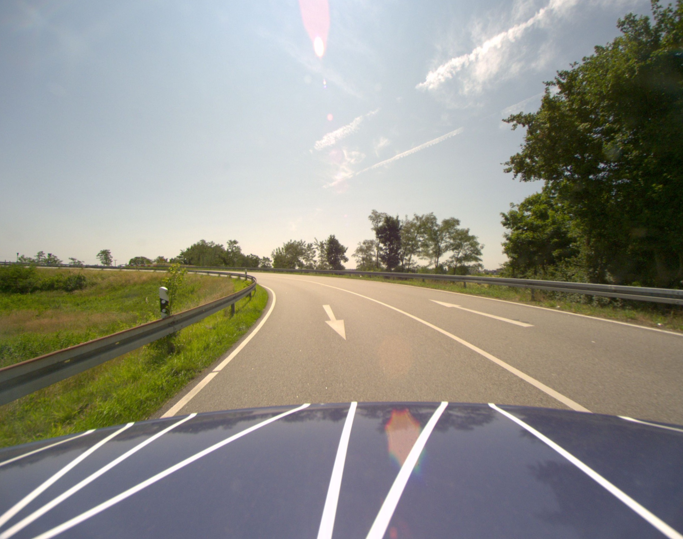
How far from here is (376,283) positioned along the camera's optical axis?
827 inches

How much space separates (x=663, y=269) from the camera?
326 inches

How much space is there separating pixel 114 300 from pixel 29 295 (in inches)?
495

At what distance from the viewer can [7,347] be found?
12.4 metres

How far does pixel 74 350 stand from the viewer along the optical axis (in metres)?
13.4

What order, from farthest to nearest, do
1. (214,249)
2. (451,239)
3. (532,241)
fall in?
(214,249), (532,241), (451,239)

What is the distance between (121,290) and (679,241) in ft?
173

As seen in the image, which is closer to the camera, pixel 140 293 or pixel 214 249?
pixel 140 293

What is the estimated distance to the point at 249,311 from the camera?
9.38 m

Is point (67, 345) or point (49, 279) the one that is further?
point (49, 279)

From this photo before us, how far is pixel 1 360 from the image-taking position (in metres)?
11.5

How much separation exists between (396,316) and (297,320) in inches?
121

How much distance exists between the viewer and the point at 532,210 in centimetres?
2539

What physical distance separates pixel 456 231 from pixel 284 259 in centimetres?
3765

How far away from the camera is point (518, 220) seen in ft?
77.1

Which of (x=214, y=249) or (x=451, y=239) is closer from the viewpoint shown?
(x=451, y=239)

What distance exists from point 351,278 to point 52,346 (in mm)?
19872

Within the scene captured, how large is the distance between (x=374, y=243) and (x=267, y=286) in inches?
640

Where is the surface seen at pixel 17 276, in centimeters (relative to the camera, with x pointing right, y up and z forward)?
(-4948, -113, 4364)

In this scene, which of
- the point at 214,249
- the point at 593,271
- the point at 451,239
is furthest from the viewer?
the point at 214,249

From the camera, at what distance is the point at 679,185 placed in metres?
7.00

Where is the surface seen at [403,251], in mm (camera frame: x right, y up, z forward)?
(6792, 1966, 28499)

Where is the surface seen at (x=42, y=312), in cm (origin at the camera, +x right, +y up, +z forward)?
(-2971, -432, 2829)
